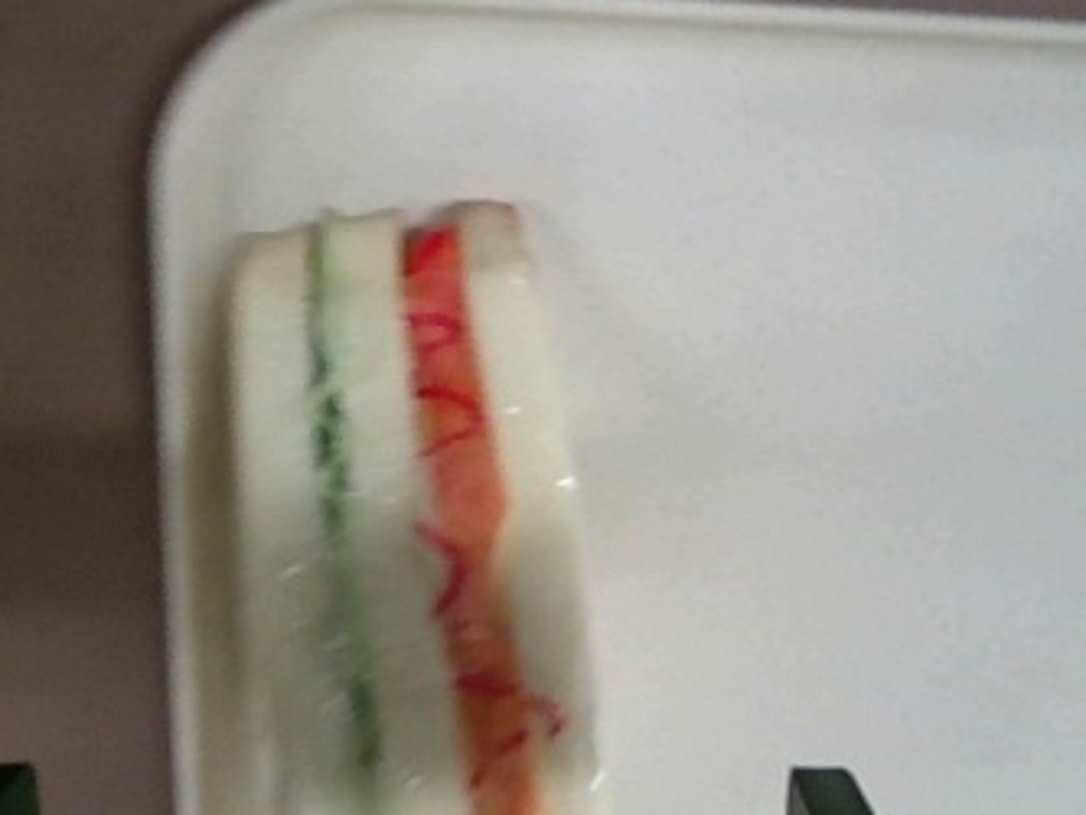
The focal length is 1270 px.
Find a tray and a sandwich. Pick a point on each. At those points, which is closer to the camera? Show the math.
Tray: at (1032, 526), depth: about 27.4 cm
Sandwich: at (432, 689), depth: about 17.8 cm
Compare the depths: 17.8 < 27.4
Closer to the camera: sandwich
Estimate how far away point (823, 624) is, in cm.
27.3
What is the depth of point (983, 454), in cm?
26.5
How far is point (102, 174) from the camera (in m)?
0.209
